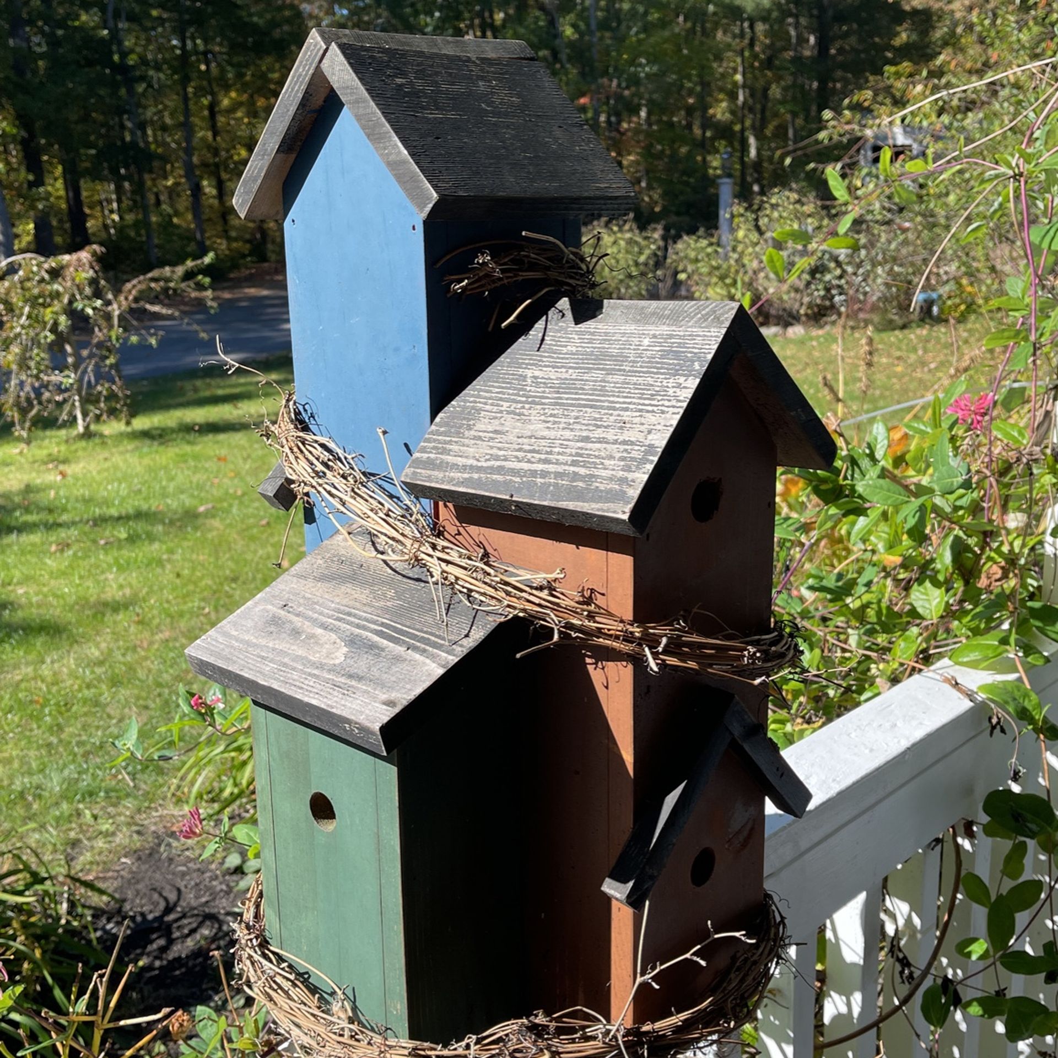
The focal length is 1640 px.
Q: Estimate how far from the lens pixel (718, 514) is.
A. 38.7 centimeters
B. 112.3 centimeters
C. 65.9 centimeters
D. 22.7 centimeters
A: B. 112.3 centimeters
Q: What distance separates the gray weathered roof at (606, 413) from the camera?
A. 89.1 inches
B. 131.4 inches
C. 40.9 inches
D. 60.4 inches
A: C. 40.9 inches
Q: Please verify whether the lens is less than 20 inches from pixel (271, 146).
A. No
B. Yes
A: A. No
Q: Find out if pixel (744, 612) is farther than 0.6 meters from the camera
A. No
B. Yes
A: B. Yes
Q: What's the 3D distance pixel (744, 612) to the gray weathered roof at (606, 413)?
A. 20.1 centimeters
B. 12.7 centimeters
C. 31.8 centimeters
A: A. 20.1 centimeters
